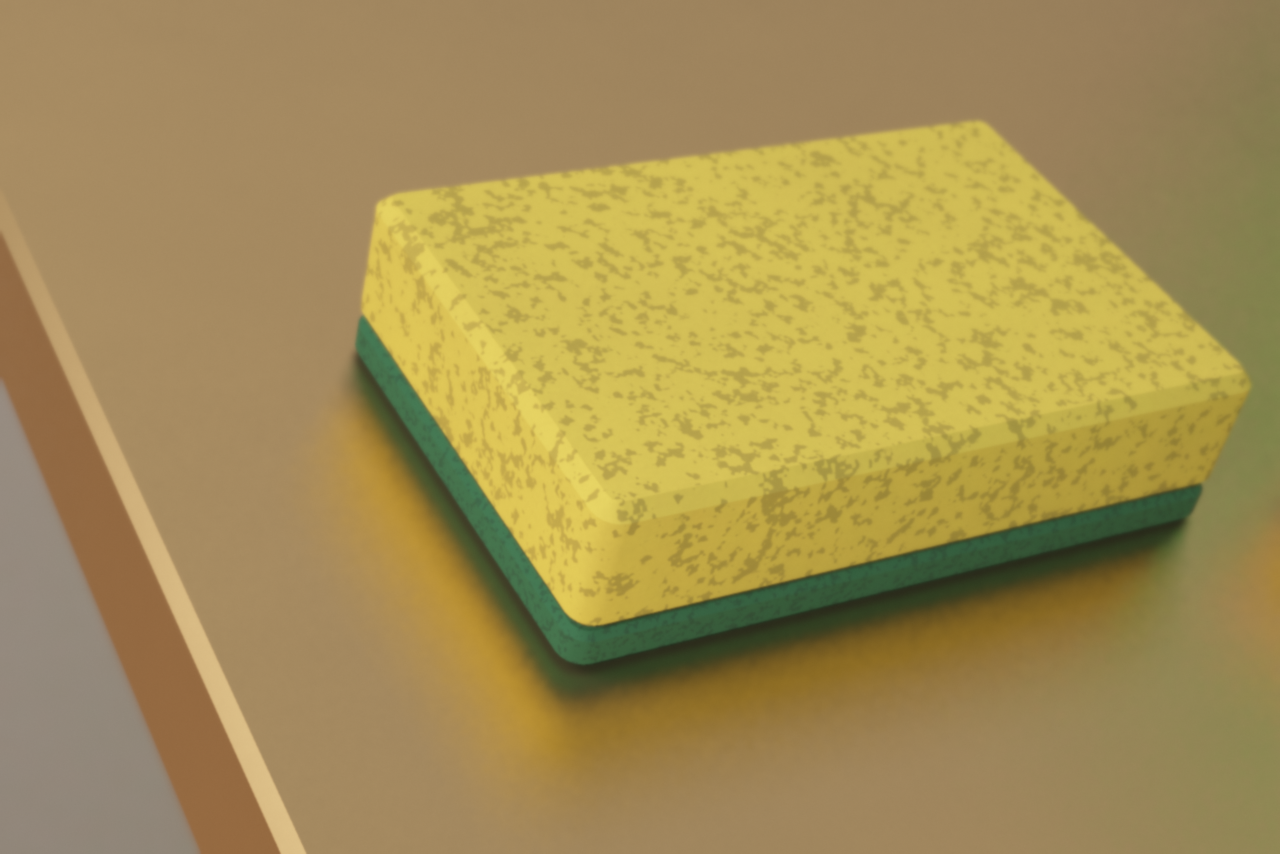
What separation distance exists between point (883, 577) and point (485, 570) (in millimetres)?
55

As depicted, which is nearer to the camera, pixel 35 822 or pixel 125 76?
pixel 125 76

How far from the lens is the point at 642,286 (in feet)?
1.041

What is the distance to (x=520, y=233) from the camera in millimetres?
321

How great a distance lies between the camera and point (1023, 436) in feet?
1.020

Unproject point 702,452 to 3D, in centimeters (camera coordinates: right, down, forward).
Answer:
(0.8, 0.3, 29.1)

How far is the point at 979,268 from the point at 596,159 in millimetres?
82

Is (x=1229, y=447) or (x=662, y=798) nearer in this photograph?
(x=662, y=798)

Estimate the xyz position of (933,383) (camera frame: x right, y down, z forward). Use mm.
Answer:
(40, -6, 313)

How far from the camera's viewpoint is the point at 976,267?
1.111 ft

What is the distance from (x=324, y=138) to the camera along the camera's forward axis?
380 mm

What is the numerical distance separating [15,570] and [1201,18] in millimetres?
466

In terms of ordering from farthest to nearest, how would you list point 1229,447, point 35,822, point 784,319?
point 35,822, point 1229,447, point 784,319

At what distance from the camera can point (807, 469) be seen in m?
0.294

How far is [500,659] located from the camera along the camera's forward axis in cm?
29.4

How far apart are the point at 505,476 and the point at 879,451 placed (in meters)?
0.049

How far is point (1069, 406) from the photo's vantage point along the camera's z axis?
0.316 m
